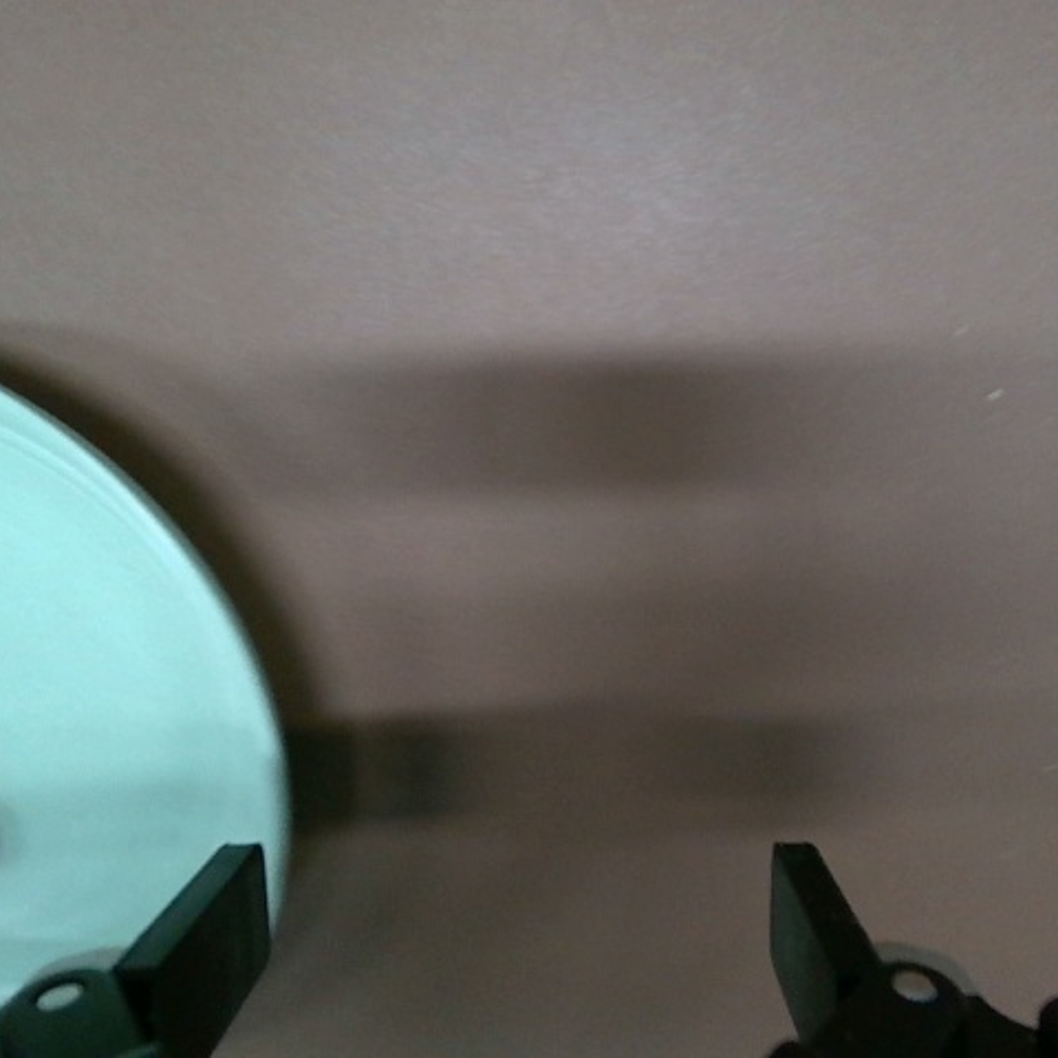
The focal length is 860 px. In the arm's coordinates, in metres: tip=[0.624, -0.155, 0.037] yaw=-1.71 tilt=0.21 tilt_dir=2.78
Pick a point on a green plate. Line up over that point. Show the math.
Green plate: at (65, 664)
Going straight down, the gripper lands at: (540, 745)
Gap right in the image ≈ -0.109 m
Gap up in the image ≈ 0.025 m
Image right, in the arm's axes = (cos(yaw), sin(yaw)) = (cos(-1.71), sin(-1.71)) = (-0.139, -0.990)
Image up, in the arm's axes = (-sin(yaw), cos(yaw)) = (0.990, -0.139)
Move = gap right × image right + gap up × image up = -0.109 × (-0.139, -0.990) + 0.025 × (0.990, -0.139) = (0.040, 0.104) m
Goal = tip + move = (0.624, -0.155) + (0.040, 0.104) = (0.664, -0.051) m
Distance to move = √(0.040² + 0.104²) = 0.111 m
Lined up to begin with (within 0.02 m)? 0.111 ≥ 0.02, so no
